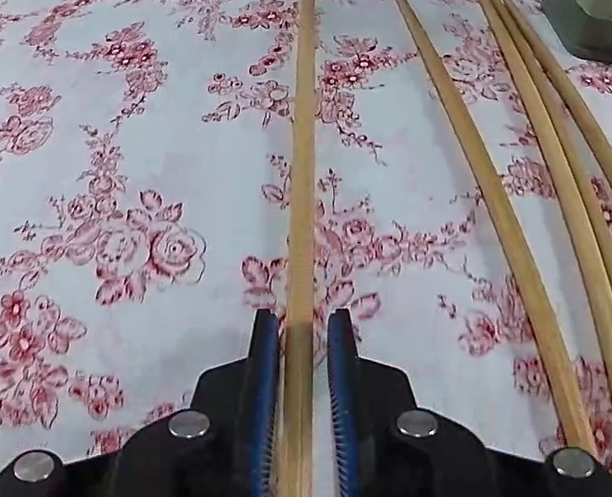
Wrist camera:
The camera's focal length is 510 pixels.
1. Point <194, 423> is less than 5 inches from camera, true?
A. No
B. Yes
B
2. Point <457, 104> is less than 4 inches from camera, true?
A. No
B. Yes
A
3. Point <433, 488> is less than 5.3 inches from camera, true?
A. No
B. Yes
B
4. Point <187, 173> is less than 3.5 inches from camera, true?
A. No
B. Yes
A
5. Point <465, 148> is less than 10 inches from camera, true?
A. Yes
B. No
A
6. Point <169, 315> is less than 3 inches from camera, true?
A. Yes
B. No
B
